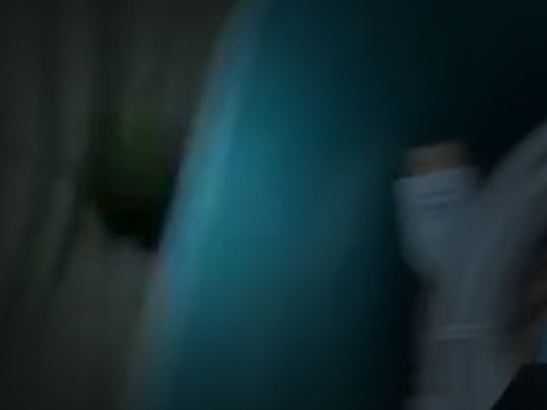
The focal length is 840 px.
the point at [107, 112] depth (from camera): 0.47 metres.
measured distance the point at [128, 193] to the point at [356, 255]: 0.25 metres.
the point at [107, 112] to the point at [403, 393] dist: 0.28 metres.
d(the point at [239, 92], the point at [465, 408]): 0.10 metres.
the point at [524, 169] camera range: 0.21 metres.
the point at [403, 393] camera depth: 0.25 metres.
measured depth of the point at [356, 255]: 0.23 metres.
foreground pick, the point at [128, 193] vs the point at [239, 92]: The point at [239, 92].
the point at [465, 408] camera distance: 0.21 metres.
